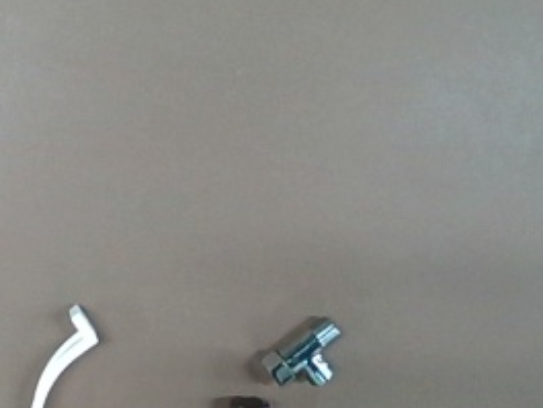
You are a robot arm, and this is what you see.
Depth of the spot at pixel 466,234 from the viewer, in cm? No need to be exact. 61 cm
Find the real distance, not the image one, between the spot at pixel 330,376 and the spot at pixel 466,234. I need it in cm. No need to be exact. 14 cm
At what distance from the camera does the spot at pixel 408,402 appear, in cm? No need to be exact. 61 cm
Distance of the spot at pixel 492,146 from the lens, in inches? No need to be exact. 24 in
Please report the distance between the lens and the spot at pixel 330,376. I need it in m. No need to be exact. 0.58 m
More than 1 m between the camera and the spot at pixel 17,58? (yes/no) no
